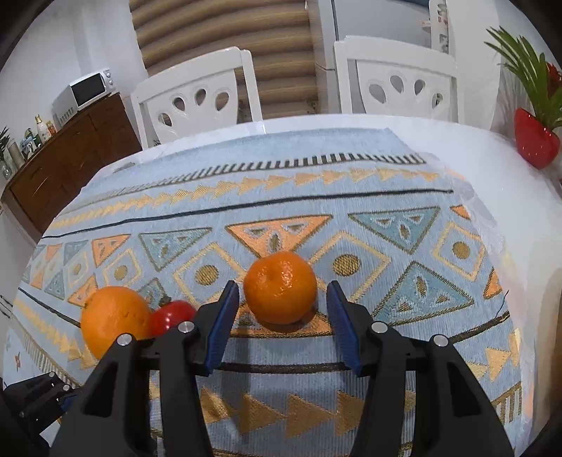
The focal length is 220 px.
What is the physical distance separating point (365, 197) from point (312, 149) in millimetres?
119

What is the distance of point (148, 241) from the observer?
186 mm

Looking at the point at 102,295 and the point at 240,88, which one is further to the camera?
the point at 240,88

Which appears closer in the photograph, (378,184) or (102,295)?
(102,295)

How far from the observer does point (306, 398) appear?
9.3 centimetres

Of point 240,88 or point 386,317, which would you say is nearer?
point 386,317

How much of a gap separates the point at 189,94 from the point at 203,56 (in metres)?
0.113

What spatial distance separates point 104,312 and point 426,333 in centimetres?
19.6

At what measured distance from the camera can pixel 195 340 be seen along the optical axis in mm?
71

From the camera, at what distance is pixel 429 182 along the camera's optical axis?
0.178 m

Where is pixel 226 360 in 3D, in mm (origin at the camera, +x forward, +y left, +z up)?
(114, 34, -80)

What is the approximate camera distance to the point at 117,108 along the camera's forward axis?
1110 mm

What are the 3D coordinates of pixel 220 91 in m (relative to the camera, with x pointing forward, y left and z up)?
(0.463, 0.157, 0.363)

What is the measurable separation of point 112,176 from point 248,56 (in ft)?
1.395

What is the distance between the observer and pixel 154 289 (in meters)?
0.152

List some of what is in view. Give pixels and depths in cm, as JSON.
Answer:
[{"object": "mandarin", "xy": [280, 287], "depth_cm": 11.0}]

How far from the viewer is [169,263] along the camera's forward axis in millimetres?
167

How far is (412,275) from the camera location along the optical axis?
12.7 cm
